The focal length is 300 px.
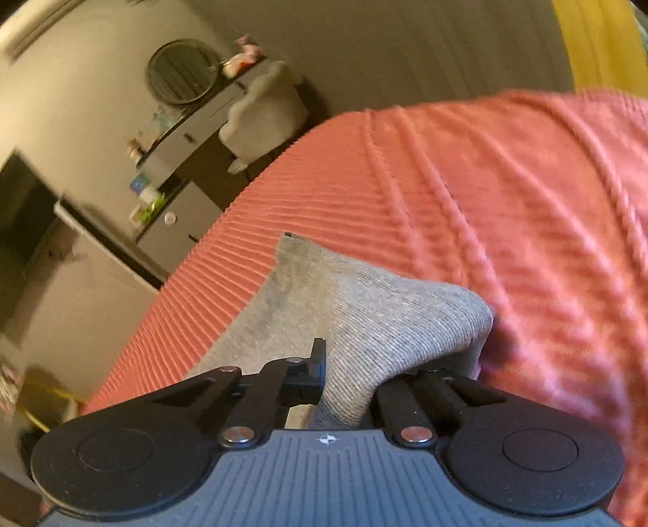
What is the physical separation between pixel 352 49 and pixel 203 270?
3.723 feet

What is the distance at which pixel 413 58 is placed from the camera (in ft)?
2.947

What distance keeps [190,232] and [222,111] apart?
616mm

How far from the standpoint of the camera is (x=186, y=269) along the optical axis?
1.775ft

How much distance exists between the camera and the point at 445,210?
9.63 inches

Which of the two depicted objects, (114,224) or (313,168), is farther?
(114,224)

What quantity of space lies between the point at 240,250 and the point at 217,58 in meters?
1.779

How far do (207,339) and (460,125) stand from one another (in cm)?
40.9

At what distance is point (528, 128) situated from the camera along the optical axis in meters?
0.253

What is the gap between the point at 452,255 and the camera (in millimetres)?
218

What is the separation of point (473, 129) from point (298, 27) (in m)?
1.279

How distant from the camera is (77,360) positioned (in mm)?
1446

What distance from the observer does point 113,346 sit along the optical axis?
5.236 ft

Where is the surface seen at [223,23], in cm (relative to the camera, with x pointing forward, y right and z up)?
(129.9, -61.4, 151.3)

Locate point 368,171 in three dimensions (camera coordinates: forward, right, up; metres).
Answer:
(0.362, 0.053, 0.128)

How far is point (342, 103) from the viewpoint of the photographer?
137.9 centimetres

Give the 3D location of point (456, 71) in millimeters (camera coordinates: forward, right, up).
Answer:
(826, 459, 715)

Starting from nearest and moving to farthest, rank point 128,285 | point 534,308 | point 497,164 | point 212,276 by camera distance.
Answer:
point 534,308
point 497,164
point 212,276
point 128,285

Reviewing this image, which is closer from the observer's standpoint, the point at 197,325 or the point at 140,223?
the point at 197,325

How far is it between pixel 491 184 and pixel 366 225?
130mm

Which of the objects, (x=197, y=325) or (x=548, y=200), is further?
(x=197, y=325)

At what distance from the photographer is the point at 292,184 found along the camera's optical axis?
1.569ft

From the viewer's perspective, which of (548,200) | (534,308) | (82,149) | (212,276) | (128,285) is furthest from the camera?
(128,285)
